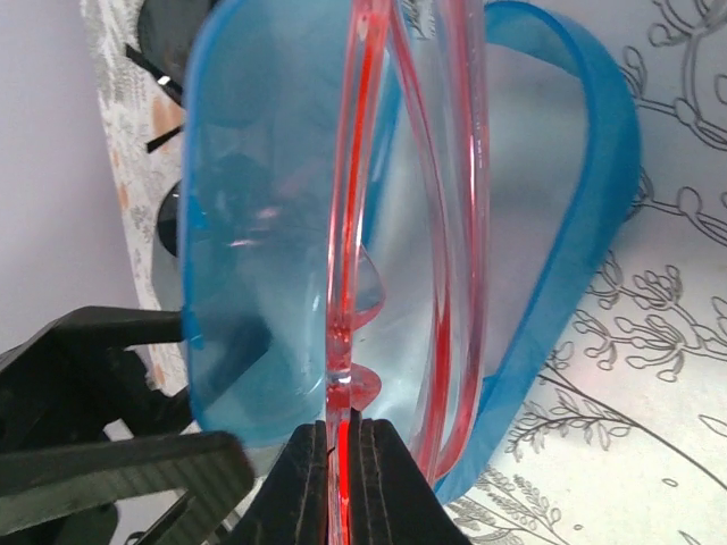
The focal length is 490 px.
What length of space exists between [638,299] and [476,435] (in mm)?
65

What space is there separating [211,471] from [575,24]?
13.1 centimetres

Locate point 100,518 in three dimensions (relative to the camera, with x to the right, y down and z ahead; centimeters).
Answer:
(-8.7, 8.1, 15.4)

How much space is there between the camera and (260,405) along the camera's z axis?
16.3cm

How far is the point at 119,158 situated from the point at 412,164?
435mm

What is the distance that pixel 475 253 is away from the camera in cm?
13.5

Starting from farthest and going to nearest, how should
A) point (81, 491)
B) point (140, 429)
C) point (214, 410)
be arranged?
point (140, 429) > point (214, 410) > point (81, 491)

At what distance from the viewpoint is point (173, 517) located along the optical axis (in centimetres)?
11.1

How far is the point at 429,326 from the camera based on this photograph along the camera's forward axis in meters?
0.15

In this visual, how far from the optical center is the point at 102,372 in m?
0.18

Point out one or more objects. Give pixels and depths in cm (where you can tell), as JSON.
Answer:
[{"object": "blue case", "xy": [241, 285], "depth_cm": 15.0}, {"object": "pink sunglasses", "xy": [354, 170]}]

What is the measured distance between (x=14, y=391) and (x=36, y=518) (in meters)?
0.07

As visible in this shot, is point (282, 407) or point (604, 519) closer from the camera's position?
point (604, 519)

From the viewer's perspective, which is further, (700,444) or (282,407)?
(282,407)

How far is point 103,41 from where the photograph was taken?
44.4 centimetres

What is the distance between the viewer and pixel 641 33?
0.10 meters

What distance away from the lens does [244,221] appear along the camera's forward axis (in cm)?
14.0

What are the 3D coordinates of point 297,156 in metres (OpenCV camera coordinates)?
(-0.019, -0.032, 0.135)
